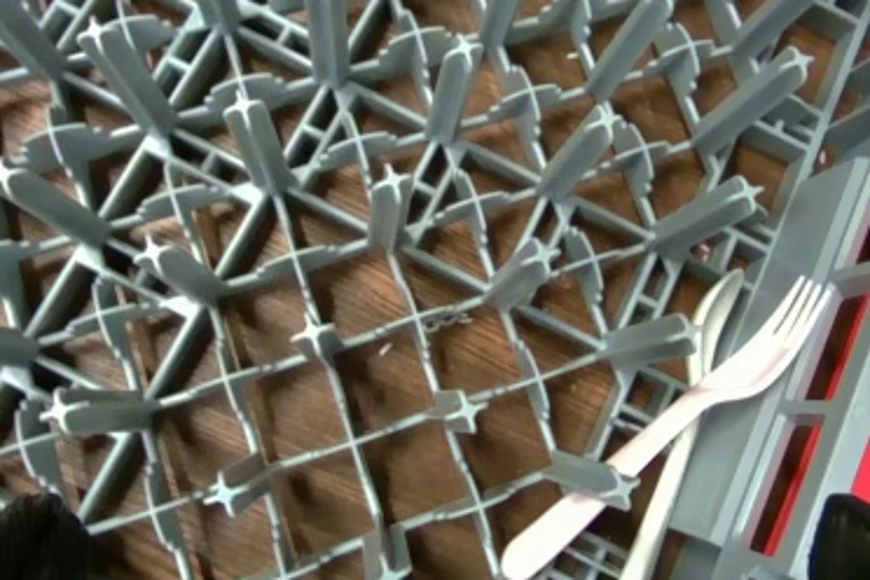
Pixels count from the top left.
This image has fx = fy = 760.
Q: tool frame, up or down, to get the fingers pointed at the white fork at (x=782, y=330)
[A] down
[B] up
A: [A]
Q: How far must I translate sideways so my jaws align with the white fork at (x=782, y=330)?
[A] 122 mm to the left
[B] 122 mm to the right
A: [B]
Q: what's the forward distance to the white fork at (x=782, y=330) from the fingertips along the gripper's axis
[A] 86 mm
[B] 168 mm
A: [B]
